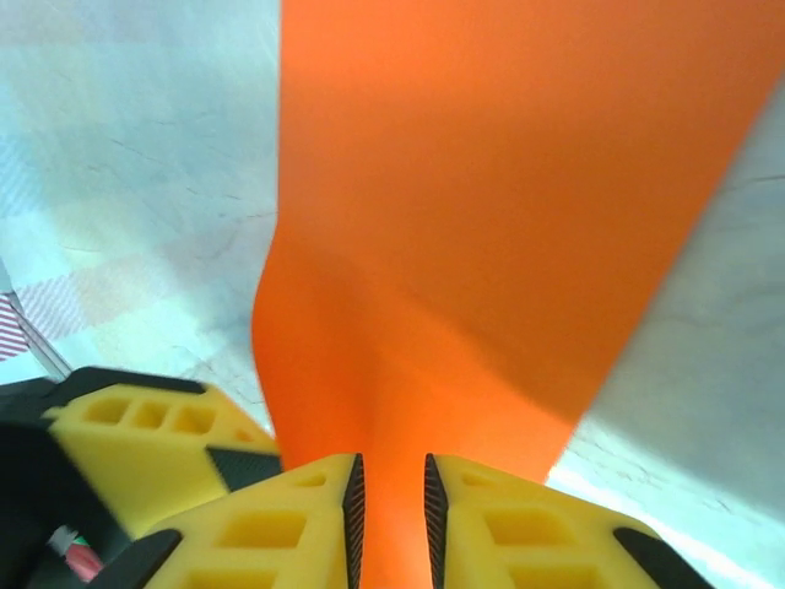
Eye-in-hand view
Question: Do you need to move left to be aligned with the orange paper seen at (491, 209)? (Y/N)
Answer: N.

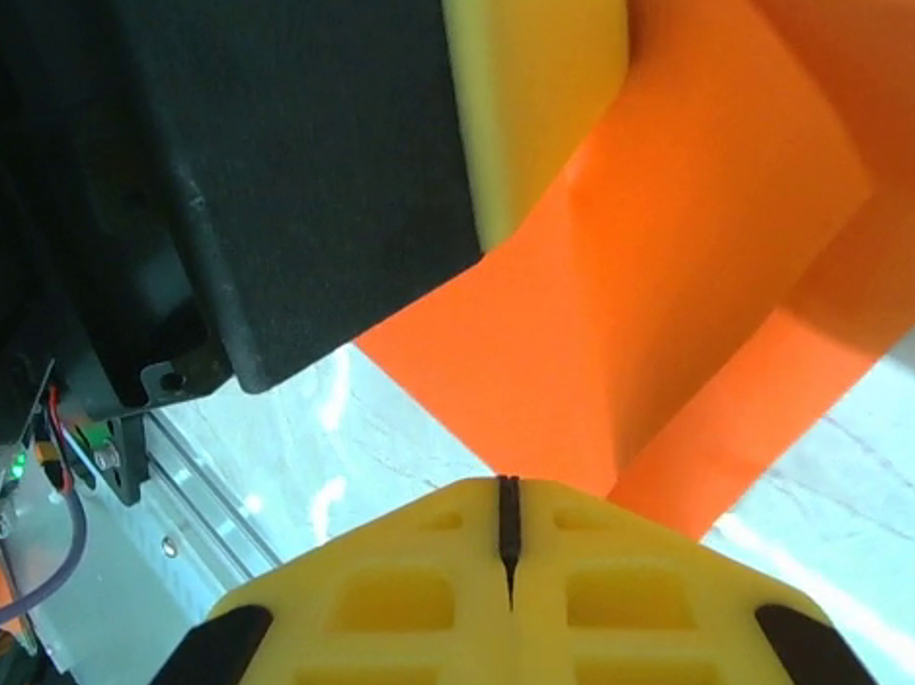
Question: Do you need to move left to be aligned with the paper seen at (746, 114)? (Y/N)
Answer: N.

